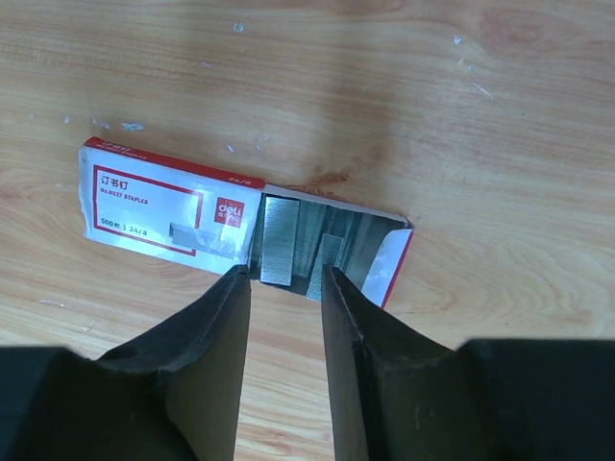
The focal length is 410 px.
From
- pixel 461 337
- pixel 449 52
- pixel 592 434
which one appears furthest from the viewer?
pixel 461 337

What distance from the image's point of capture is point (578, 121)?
5.27 inches

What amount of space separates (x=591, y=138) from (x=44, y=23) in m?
0.188

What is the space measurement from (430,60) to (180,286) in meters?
0.132

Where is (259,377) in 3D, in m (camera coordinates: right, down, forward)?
(-0.023, 0.070, 0.195)

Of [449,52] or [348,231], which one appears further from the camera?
[348,231]

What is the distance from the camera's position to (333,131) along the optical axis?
14.3cm

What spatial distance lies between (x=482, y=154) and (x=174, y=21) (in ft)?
0.369

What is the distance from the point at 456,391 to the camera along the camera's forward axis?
0.127 feet

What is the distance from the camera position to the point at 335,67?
13.5 cm

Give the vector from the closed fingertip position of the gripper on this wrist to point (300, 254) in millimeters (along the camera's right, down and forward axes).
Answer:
(11, -8, 5)

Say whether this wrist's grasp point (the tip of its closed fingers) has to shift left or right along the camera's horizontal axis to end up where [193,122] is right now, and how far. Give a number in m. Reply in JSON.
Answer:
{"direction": "left", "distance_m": 0.028}

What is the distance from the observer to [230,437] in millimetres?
103

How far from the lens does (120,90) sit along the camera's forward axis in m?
0.146

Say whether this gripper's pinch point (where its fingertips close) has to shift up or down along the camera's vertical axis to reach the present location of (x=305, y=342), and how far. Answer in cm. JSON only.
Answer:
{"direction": "down", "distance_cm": 3.2}

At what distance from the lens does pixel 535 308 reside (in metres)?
0.163

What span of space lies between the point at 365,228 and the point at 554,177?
0.065m

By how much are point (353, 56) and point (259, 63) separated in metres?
0.031

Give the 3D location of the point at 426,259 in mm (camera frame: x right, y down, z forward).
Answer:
(45, 11, 160)

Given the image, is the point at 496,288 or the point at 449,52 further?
the point at 496,288

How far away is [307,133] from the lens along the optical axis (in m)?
0.145

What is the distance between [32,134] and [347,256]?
0.133m

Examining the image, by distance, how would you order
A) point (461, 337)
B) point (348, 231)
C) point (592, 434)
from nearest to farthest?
1. point (592, 434)
2. point (348, 231)
3. point (461, 337)

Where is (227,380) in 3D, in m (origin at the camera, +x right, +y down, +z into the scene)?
(-0.019, 0.036, 0.097)

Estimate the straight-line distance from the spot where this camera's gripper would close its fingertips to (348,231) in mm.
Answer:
33

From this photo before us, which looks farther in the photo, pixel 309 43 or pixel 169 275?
pixel 169 275

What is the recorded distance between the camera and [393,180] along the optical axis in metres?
0.148
